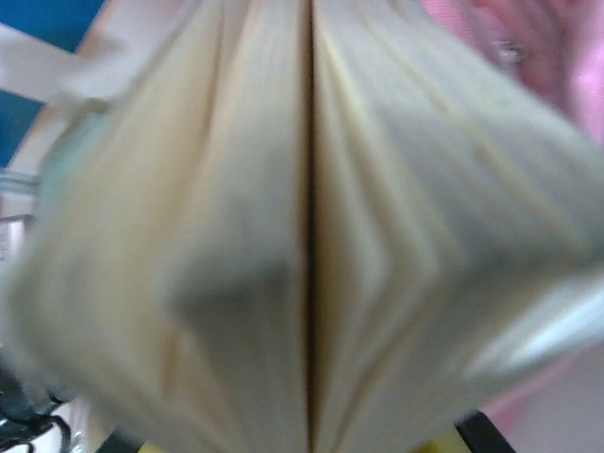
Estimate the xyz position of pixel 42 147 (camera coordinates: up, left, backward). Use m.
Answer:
(0.143, 0.467, -0.666)

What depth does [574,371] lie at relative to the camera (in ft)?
0.642

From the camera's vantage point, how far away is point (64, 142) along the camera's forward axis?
1.940 feet

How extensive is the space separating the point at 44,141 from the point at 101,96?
0.578ft

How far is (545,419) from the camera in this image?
0.201 metres

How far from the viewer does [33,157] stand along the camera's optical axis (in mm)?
687

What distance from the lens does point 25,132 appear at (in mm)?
619

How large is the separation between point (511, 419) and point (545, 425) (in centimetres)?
1.6

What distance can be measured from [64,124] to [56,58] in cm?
15.6

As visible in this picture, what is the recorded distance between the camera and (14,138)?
0.628 meters

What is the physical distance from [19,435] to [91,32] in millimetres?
440

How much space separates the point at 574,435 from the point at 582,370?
0.111ft

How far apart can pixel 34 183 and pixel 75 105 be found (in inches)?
11.00

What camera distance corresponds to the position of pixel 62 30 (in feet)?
1.467

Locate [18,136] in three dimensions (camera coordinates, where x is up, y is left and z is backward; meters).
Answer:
(0.153, 0.479, -0.624)

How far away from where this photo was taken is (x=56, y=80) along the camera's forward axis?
521 mm

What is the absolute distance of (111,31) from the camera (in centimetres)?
45.9

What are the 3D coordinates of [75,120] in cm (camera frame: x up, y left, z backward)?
(17.6, 37.2, -61.0)
